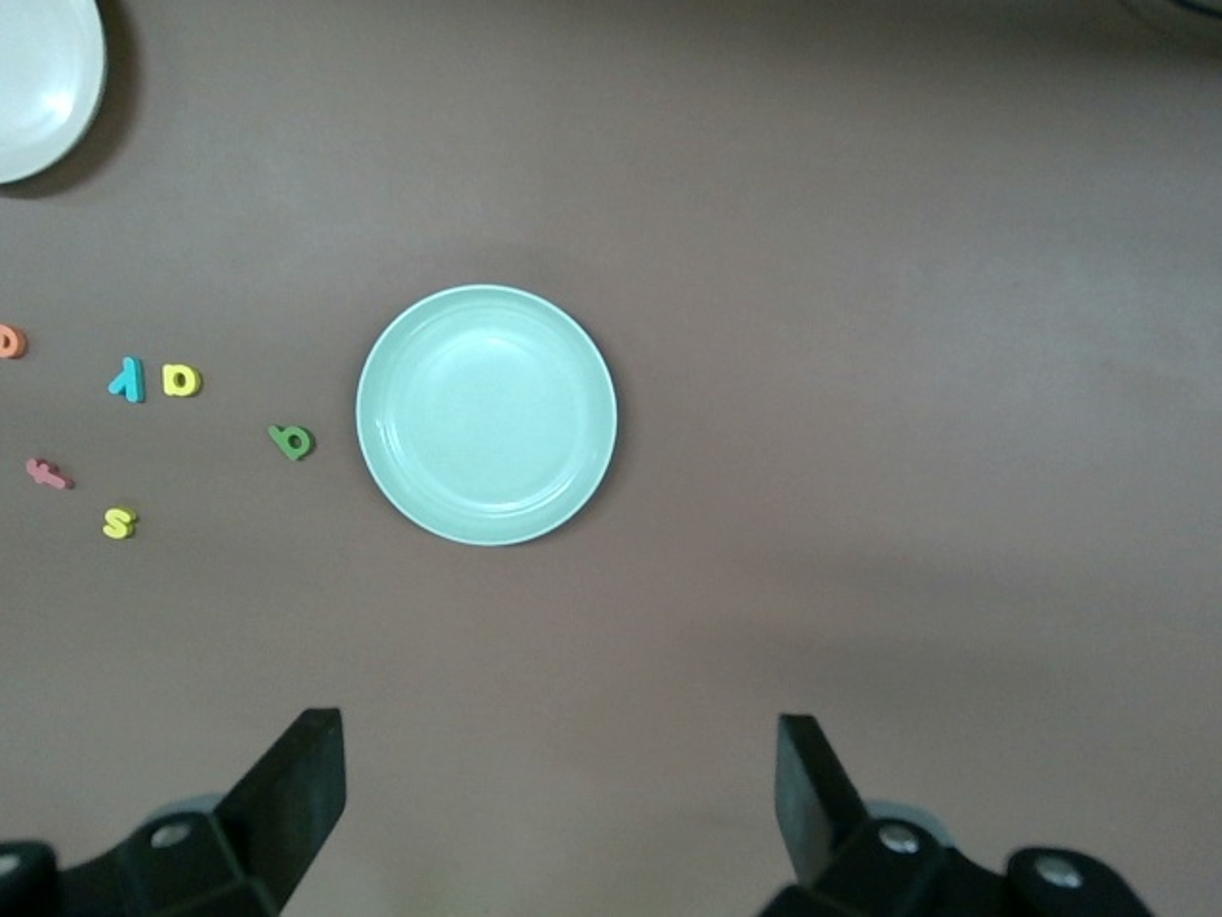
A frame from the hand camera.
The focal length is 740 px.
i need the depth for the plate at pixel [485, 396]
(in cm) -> 58.1 cm
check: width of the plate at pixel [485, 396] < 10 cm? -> no
